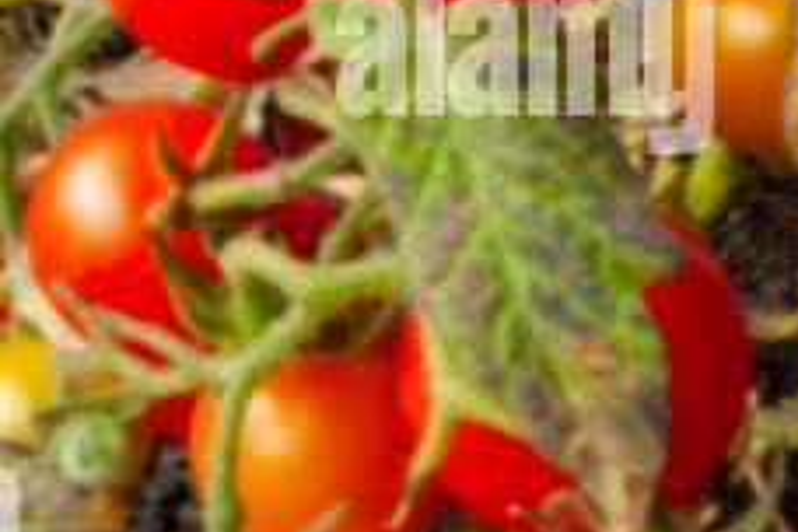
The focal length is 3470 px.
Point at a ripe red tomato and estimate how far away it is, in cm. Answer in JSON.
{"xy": [691, 404], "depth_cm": 57.1}
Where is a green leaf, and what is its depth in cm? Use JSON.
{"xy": [530, 288], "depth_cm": 48.3}
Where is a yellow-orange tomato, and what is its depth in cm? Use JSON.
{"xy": [320, 460], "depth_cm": 58.2}
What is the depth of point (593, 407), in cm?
48.6
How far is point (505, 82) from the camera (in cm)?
48.9
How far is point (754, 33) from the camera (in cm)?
70.9
